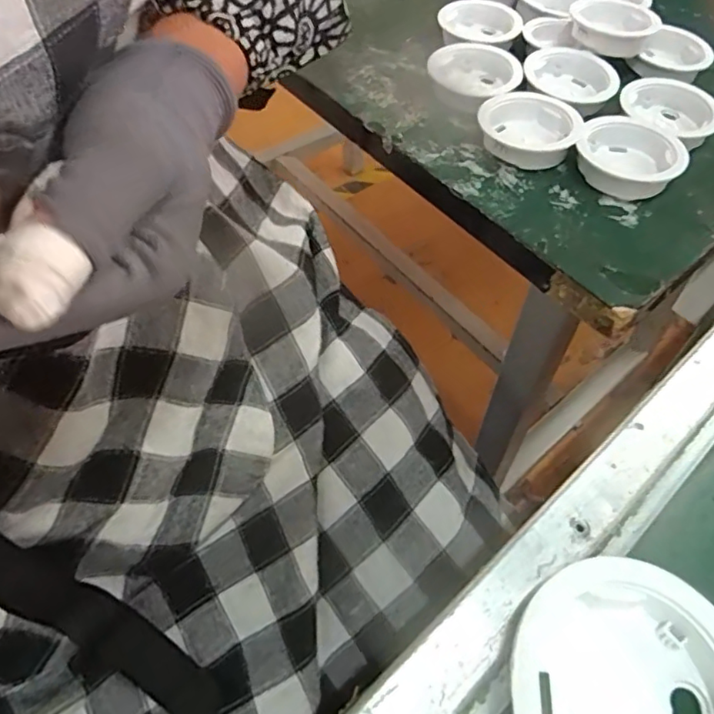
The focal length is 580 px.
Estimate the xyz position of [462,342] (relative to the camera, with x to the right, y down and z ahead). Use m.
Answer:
(0.191, -0.032, 1.018)

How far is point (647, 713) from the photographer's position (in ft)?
0.627

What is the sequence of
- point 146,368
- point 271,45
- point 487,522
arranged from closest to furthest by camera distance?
point 271,45
point 146,368
point 487,522

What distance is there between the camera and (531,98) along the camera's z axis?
1.275 feet

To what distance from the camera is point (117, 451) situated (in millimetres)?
310

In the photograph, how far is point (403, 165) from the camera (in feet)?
1.297

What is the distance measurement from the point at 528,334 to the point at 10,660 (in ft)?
1.349

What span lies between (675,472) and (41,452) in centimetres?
26.8

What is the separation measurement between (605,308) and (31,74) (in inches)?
11.35

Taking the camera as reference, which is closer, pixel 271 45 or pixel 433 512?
pixel 271 45

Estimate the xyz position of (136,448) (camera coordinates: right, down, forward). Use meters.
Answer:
(-0.110, 0.043, 0.314)

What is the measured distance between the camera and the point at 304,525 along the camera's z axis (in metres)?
0.364

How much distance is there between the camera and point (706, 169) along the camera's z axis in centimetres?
38.0

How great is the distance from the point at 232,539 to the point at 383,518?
0.091 meters

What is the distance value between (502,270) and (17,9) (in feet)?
3.871

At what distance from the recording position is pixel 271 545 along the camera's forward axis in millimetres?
368

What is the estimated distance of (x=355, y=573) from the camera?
1.256ft

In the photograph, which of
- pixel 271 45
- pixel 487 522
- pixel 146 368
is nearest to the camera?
pixel 271 45

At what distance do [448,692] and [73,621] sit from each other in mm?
207

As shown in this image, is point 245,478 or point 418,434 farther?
point 418,434

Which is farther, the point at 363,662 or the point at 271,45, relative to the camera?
the point at 363,662

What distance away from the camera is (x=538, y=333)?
504 millimetres

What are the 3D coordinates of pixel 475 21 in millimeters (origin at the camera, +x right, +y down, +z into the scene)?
(110, -310, 482)
